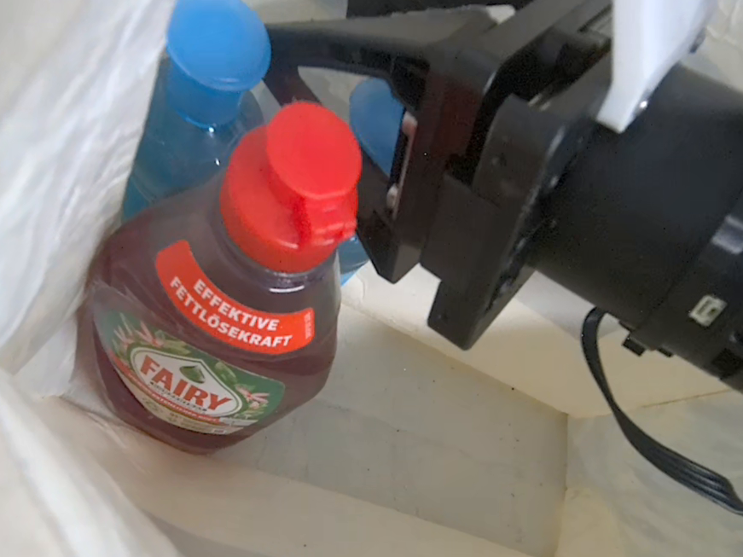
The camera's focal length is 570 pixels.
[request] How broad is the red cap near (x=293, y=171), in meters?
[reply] 0.029 m.
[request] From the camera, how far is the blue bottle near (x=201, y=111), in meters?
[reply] 0.173 m.
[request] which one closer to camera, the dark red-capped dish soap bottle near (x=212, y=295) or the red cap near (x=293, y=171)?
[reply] The red cap.
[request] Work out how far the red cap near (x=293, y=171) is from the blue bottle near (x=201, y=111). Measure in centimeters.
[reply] 7.6 cm.
